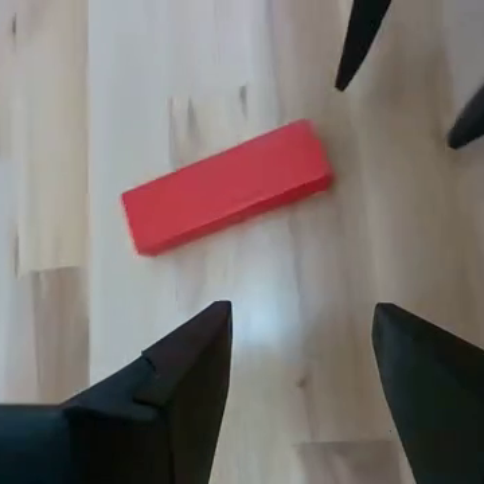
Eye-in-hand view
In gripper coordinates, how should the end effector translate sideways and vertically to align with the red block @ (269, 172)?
0.4 inches to the left, 0.8 inches up.
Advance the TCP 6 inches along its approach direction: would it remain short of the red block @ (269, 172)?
No.
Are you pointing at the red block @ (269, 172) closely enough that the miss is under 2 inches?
Yes.
